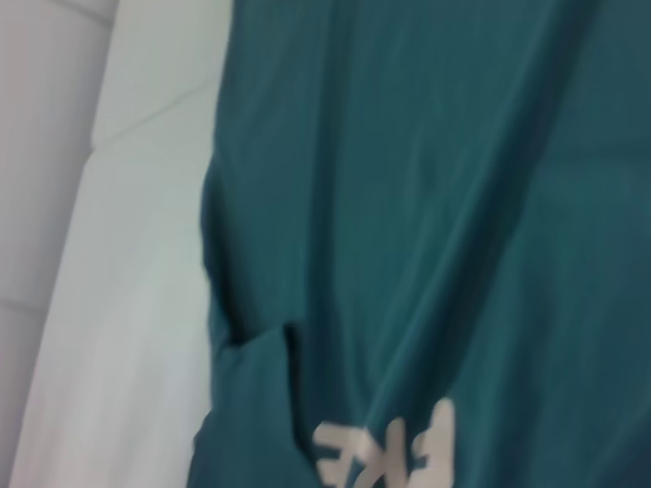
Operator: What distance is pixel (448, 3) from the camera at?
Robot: About 18.5 inches.
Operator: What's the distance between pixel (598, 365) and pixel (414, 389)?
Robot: About 3.8 inches.
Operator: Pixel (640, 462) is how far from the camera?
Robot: About 11.2 inches.
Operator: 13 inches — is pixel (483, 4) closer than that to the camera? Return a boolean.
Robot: False
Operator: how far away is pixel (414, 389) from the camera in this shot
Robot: About 15.0 inches.
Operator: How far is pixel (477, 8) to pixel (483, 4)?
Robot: About 0.2 inches.
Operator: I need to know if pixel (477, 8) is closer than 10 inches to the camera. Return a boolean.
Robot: False
